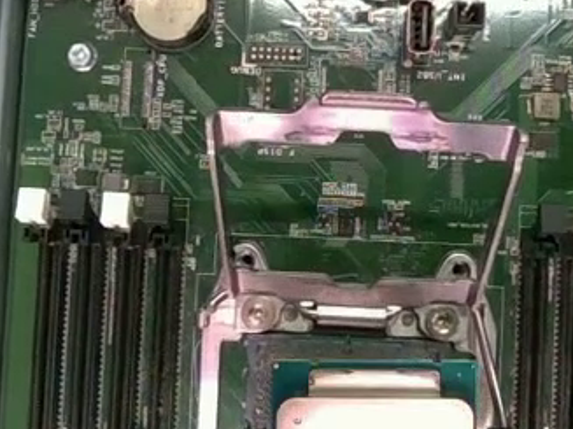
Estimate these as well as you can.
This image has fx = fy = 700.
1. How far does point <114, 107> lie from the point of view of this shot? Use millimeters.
approximately 188 mm
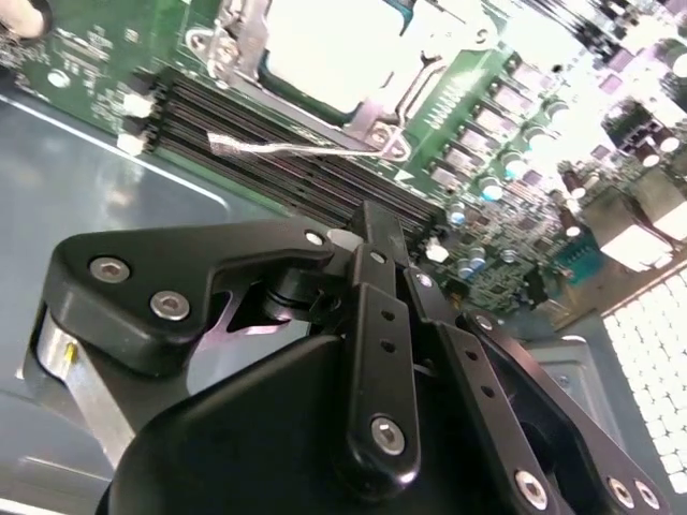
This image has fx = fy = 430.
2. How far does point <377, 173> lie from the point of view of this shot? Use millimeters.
approximately 201 mm
